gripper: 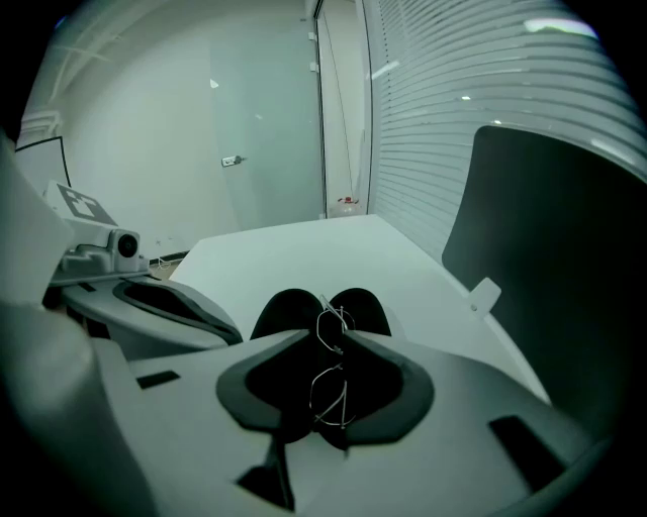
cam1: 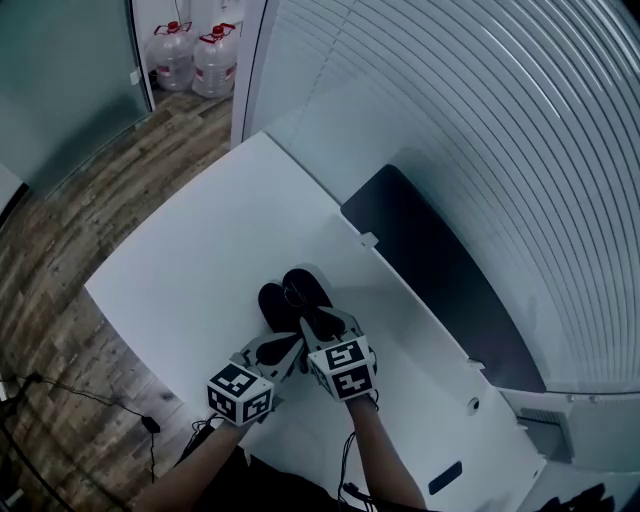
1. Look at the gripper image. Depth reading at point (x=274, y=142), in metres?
1.006 meters
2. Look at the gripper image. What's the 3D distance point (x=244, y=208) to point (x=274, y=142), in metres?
0.634 meters
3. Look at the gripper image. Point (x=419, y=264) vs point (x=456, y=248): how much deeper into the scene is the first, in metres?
0.071 meters
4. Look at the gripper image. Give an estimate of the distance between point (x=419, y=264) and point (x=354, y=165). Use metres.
1.466 meters
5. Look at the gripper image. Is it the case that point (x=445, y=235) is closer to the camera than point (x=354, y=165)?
yes
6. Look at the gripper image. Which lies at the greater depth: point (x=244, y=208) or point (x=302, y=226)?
point (x=244, y=208)
